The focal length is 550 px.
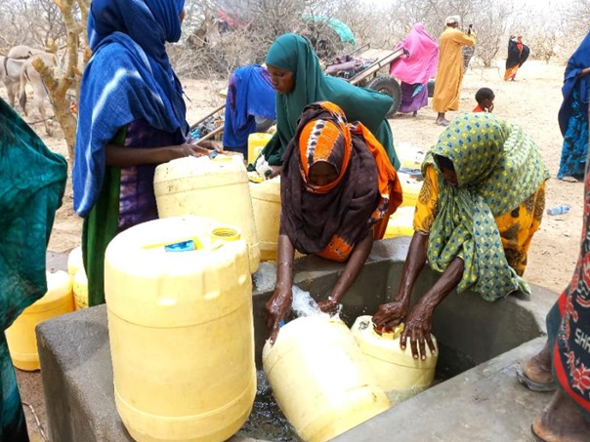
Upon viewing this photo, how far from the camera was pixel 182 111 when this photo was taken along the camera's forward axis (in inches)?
105

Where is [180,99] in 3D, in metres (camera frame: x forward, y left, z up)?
(2.66, 0.56, 0.60)

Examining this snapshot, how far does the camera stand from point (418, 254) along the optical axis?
8.19 feet

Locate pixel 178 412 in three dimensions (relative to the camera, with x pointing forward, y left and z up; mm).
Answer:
(1439, 308, -505)

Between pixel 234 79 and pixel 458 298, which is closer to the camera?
pixel 458 298

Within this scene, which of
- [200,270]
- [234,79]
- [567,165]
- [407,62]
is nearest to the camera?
[200,270]

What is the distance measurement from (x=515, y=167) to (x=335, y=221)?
865 mm

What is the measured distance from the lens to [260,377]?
101 inches

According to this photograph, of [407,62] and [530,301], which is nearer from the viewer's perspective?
[530,301]

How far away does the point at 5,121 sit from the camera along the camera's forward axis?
1380mm

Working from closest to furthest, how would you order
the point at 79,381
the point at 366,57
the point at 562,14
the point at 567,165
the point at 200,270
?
1. the point at 200,270
2. the point at 79,381
3. the point at 567,165
4. the point at 366,57
5. the point at 562,14

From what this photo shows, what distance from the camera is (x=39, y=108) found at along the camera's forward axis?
1017cm

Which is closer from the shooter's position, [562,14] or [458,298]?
[458,298]

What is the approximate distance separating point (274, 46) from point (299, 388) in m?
2.31

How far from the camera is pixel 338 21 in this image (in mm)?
13810

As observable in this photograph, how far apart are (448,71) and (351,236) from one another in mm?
9589

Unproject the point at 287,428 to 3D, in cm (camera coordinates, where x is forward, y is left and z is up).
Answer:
(221, 3, -84)

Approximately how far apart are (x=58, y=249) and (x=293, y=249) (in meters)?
3.16

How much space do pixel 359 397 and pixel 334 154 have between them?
1.14 meters

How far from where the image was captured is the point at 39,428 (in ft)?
9.26

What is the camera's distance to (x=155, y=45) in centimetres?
249

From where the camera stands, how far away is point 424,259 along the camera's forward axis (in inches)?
98.4

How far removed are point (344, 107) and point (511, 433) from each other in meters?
2.48
